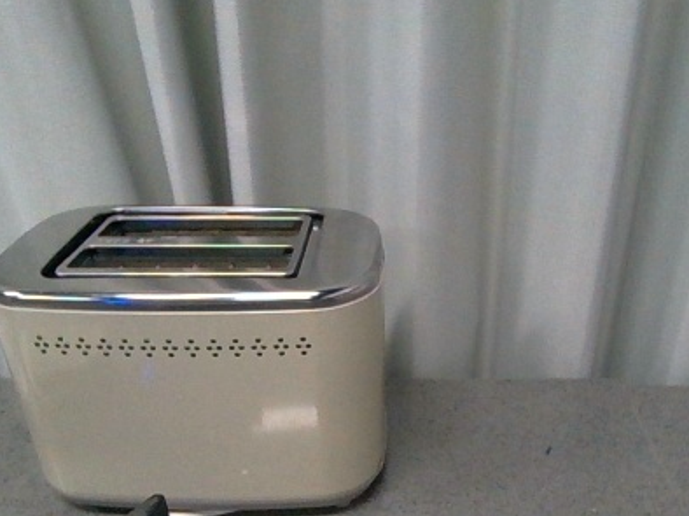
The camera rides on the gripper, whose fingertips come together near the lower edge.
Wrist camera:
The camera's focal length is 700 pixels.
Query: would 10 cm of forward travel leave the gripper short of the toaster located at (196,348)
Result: Yes.
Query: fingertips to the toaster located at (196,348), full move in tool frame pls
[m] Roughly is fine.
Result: 0.12 m left, then 0.13 m down, then 0.29 m forward.
